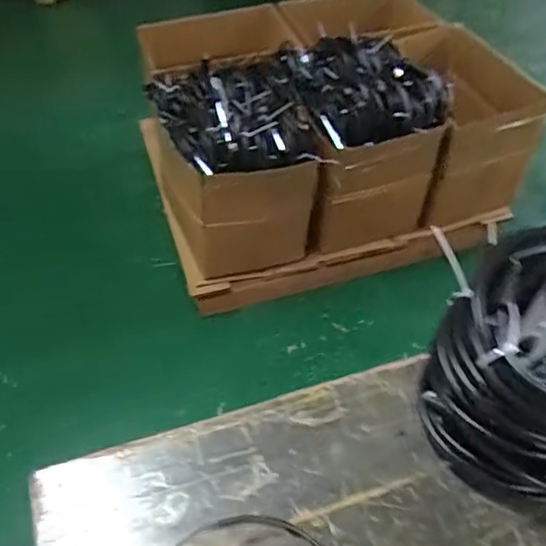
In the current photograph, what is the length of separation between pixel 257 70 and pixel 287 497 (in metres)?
1.151

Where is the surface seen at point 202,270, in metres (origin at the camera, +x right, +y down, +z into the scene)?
(-0.191, -0.005, 1.515)

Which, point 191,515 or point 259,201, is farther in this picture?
point 259,201

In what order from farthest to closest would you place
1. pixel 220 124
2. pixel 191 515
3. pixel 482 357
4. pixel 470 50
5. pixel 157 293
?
pixel 157 293
pixel 470 50
pixel 220 124
pixel 191 515
pixel 482 357

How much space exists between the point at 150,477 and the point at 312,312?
1.118 m

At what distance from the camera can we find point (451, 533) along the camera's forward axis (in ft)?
1.660

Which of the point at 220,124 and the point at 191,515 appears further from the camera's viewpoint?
the point at 220,124

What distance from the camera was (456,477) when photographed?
0.540 m

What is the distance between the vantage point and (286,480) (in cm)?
53.2

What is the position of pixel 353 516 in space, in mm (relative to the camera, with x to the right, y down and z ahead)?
(74, 226, 510)

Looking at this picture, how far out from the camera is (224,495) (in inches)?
20.50

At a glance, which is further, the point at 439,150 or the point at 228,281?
the point at 228,281

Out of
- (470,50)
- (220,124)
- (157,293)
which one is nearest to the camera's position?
(220,124)

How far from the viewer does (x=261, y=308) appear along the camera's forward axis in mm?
1612

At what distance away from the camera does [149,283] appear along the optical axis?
6.034ft

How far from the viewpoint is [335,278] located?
1.643 metres

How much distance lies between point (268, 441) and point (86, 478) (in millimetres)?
184

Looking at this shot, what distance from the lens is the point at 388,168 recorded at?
140.3cm

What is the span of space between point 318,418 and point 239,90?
1063mm

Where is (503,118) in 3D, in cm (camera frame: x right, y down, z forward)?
(57.3, -38.0, 147.1)

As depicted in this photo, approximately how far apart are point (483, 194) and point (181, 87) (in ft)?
2.820

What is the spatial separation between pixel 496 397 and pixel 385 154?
97.7 centimetres

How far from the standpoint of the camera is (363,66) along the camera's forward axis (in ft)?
4.735
